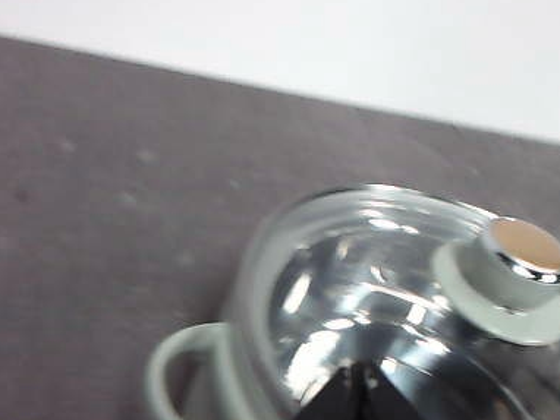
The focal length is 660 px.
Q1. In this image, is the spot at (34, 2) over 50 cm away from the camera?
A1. Yes

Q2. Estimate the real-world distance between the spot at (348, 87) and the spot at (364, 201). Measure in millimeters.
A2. Measured point to point, the spot at (348, 87) and the spot at (364, 201) are 480 mm apart.

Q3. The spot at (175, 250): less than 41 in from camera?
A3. Yes

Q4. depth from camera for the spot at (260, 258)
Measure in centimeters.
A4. In camera coordinates, the spot at (260, 258) has a depth of 32.4 cm.

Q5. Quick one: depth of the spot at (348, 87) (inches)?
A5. The spot at (348, 87) is at a depth of 33.0 in.

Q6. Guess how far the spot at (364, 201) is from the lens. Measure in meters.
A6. The spot at (364, 201) sits 0.383 m from the camera.

